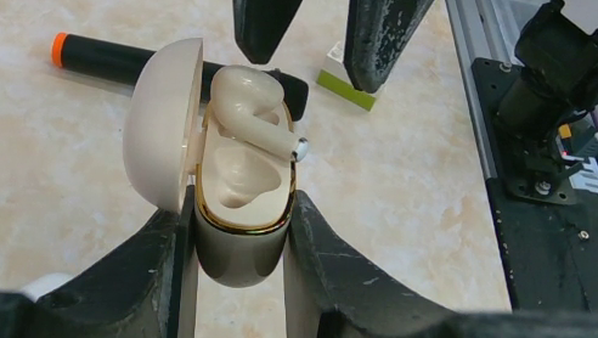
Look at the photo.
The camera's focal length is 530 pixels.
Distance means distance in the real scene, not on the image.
Operator: How distant is the spot at pixel x=362, y=291 from the spot at pixel x=39, y=193?
Robot: about 38.5cm
Operator: Depth of the spot at pixel x=584, y=97 from the viewer?
Robot: about 48.4cm
Operator: Need depth of the spot at pixel x=570, y=147 from the camera.
Robot: about 56.7cm
